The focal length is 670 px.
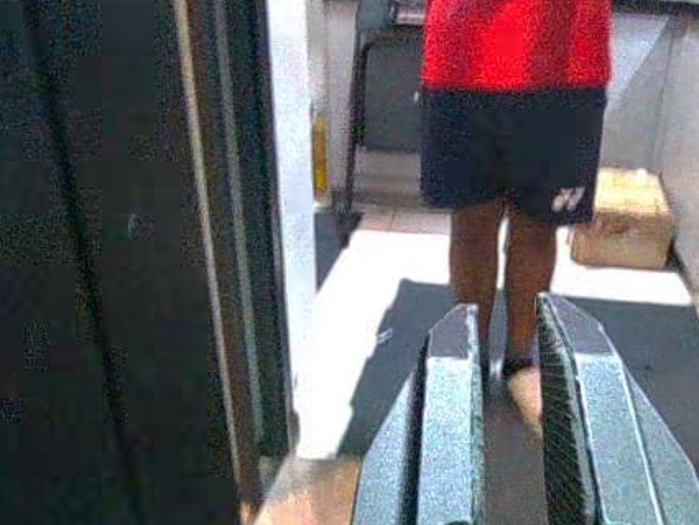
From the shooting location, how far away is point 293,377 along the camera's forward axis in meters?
1.270

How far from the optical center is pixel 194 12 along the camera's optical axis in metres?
0.864

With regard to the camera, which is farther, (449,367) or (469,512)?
(449,367)

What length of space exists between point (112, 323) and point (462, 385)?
0.695 ft

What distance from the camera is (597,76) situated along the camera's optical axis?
105.4cm

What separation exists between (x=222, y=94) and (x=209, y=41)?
0.098m

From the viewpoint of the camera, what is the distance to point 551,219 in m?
1.168

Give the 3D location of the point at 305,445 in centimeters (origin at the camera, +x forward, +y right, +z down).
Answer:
(130.7, -8.2, 35.1)

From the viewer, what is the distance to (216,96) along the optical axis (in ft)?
2.997

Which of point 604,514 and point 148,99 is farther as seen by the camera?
point 148,99

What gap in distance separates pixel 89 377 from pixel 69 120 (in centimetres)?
9.3

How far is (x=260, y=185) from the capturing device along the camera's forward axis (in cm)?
105.7

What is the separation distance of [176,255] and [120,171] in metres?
0.064

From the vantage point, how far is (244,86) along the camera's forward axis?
3.249 feet

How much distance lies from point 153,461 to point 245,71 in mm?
765

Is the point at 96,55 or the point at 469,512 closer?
the point at 469,512

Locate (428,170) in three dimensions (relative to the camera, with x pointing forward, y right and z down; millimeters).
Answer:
(1207, 145, -166)

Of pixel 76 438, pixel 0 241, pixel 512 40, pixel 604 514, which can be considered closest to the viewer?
pixel 604 514

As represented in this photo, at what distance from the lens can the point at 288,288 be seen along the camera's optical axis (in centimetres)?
120.9

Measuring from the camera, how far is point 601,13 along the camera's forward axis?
3.353ft

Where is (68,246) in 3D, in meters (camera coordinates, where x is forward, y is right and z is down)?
(0.238, -0.095, -0.006)

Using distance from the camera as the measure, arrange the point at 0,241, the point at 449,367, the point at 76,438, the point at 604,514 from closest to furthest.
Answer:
the point at 604,514
the point at 449,367
the point at 0,241
the point at 76,438

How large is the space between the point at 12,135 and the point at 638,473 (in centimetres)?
19.7
